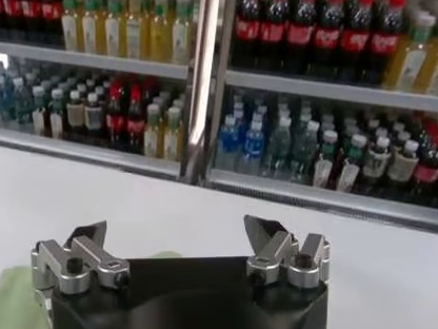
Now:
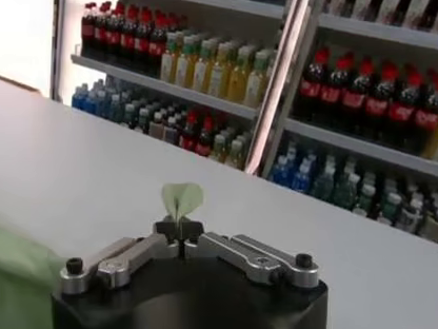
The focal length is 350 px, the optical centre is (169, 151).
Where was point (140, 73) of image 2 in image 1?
[41, 46]
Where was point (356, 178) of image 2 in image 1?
[315, 126]
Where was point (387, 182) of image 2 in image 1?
[347, 122]
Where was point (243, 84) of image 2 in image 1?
[168, 38]
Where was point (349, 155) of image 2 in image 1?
[302, 99]
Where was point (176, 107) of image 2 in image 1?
[96, 78]
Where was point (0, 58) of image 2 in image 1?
out of view
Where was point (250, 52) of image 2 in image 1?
out of view
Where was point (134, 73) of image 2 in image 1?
[33, 47]
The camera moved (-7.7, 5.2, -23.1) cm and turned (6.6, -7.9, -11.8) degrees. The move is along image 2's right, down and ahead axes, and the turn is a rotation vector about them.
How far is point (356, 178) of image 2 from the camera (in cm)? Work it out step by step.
Match in image 1: (315, 126)
Lens distortion: small
Without the rotation = (315, 126) rotated by (-6.6, 7.9, 11.8) degrees = (374, 204)
Shift in y = 204 − 178 = 26 px
Pixels from centre = 204 − 151 = 53 px
Depth = (focal length × move down − pixels from centre × move ahead) / shift = (350 × 5.2 − 53 × (-23.1)) / 26 = (1820 − (-1224.3)) / 26 = 3044.3 / 26 = 117.1 cm
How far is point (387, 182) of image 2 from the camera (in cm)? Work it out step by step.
Match in image 1: (347, 122)
Lens distortion: small
Without the rotation = (347, 122) rotated by (-6.6, 7.9, 11.8) degrees = (411, 207)
Shift in y = 207 − 182 = 25 px
Pixels from centre = 207 − 151 = 56 px
Depth = (focal length × move down − pixels from centre × move ahead) / shift = (350 × 5.2 − 56 × (-23.1)) / 25 = (1820 − (-1293.6)) / 25 = 3113.6 / 25 = 124.5 cm
